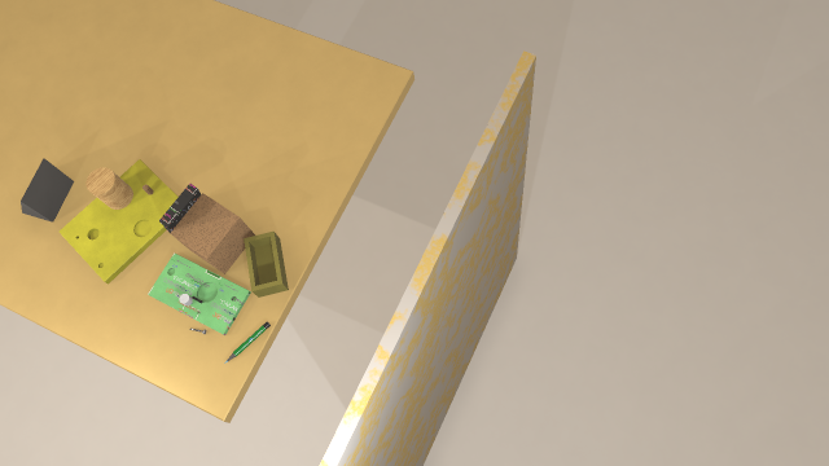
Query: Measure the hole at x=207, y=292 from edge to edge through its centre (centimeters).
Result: 3cm.
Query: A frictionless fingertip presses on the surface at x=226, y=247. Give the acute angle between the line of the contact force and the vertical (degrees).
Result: 89 degrees.
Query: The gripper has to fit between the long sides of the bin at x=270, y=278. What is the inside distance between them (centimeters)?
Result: 3cm.
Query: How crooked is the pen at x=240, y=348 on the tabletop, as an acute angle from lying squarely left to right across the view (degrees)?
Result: 43 degrees.
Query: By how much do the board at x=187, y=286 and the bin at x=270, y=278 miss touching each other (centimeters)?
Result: 1cm.
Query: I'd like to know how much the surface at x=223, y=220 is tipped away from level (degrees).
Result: 0 degrees.
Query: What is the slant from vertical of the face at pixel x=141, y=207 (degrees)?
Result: 90 degrees.
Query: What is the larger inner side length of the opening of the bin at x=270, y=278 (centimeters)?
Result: 7cm.
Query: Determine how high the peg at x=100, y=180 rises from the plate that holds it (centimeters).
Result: 6cm.
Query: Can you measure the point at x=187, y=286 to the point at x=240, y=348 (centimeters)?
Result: 14cm.
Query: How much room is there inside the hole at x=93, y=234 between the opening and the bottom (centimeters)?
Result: 1cm.
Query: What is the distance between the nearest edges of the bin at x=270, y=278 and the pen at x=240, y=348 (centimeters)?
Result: 4cm.
